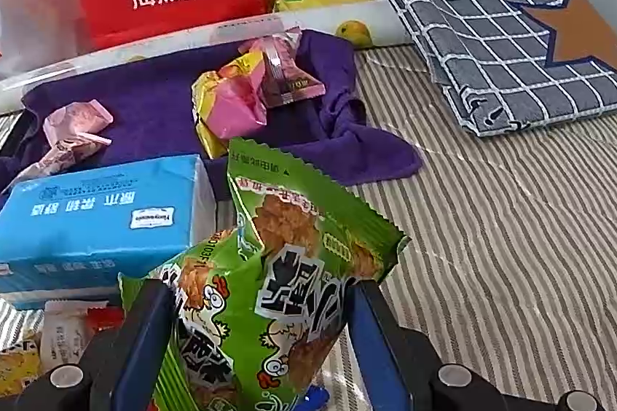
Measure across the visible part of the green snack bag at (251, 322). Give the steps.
True size ≈ 5.0 cm
Edges: (166, 262), (318, 369)
Apparent size = √((318 − 166)² + (369 − 262)²) = 186 px
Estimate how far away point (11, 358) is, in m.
0.221
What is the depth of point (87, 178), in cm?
29.8
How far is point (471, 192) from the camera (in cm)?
31.1
